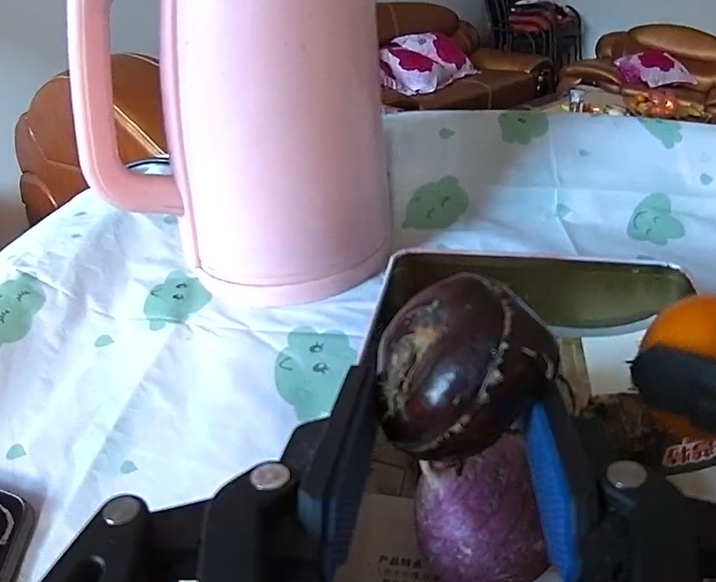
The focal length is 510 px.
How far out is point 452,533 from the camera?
0.408 ft

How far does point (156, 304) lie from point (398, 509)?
0.661 ft

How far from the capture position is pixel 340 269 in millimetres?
300

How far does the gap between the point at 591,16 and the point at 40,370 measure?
457.8cm

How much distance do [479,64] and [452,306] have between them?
3562 mm

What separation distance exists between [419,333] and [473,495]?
0.170ft

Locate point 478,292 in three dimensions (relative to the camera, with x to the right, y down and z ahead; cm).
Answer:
(2.7, 0.0, 11.0)

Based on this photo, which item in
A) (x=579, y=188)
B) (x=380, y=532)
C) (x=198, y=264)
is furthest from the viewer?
(x=579, y=188)

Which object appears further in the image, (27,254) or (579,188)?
(579,188)

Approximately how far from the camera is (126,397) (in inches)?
9.28

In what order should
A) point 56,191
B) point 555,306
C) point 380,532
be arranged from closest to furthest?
point 380,532
point 555,306
point 56,191

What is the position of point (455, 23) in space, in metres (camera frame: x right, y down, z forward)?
(0.659, -1.960, 3.302)

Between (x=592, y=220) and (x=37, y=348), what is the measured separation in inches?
15.66

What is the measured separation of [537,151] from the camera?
1.270ft

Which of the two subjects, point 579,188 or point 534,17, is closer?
point 579,188

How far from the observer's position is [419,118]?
1.368ft

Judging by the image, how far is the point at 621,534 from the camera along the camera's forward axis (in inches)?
2.57

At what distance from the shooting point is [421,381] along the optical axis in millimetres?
101

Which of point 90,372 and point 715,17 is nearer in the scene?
point 90,372

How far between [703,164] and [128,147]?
1.144 m

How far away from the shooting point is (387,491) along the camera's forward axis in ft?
0.599

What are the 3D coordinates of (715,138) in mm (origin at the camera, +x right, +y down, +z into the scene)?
(325, -138, 366)

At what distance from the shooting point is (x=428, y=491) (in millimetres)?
133
